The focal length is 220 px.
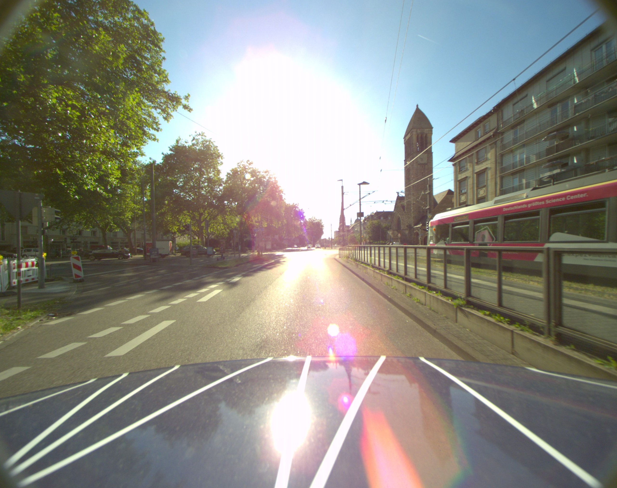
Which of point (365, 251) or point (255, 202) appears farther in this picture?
point (255, 202)

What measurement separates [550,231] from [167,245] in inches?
1448

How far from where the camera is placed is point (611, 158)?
17.3m

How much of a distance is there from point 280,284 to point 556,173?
29105 mm

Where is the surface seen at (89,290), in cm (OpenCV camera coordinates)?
(-884, 187, 884)

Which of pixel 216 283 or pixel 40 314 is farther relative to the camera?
pixel 216 283

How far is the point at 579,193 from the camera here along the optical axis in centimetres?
680

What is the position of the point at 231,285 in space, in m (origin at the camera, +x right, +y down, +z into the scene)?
(-3.16, 1.71, 8.97)

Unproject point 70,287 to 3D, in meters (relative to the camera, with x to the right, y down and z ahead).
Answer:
(-10.50, 1.92, 9.67)

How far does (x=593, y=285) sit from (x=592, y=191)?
118 inches

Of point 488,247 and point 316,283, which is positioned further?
point 488,247

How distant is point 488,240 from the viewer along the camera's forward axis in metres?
10.2

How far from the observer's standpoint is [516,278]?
8.23 m

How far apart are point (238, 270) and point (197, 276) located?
3.00m

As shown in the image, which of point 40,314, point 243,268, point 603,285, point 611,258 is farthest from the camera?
point 243,268

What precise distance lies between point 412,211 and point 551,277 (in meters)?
83.3

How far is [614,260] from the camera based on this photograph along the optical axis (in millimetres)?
5913

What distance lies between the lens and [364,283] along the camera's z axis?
8.01 metres

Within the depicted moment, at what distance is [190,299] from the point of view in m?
6.87

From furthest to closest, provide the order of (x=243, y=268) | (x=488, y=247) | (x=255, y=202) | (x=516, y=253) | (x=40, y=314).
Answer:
(x=255, y=202) > (x=243, y=268) > (x=488, y=247) > (x=516, y=253) > (x=40, y=314)

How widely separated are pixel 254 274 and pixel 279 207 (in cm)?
3325

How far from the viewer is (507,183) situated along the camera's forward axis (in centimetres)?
2718

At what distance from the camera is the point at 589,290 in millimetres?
6261
